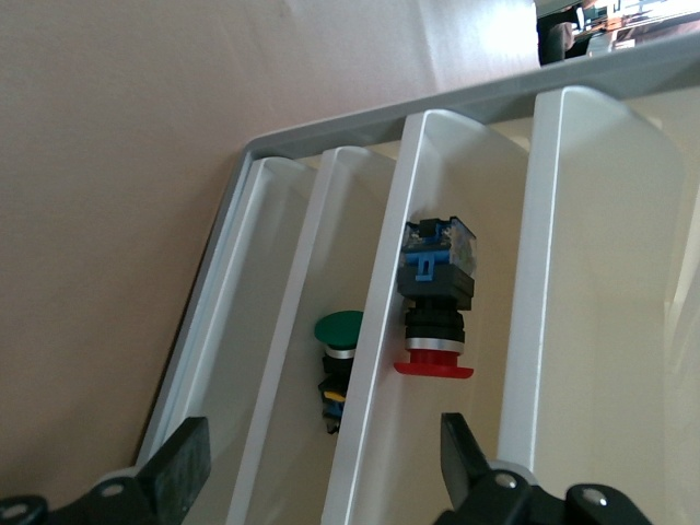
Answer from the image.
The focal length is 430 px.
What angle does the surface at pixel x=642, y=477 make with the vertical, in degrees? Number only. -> 1
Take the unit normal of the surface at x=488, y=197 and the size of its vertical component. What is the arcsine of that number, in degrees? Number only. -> 13
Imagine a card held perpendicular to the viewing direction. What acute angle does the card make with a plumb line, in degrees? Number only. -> 35
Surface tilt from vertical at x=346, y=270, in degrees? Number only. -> 77
